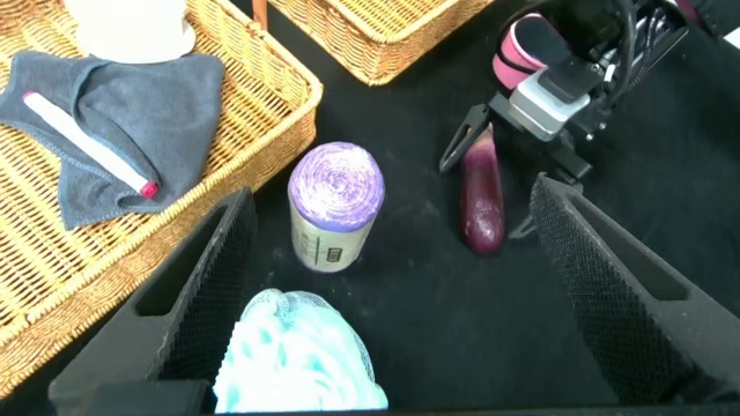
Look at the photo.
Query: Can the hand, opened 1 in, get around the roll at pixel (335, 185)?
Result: no
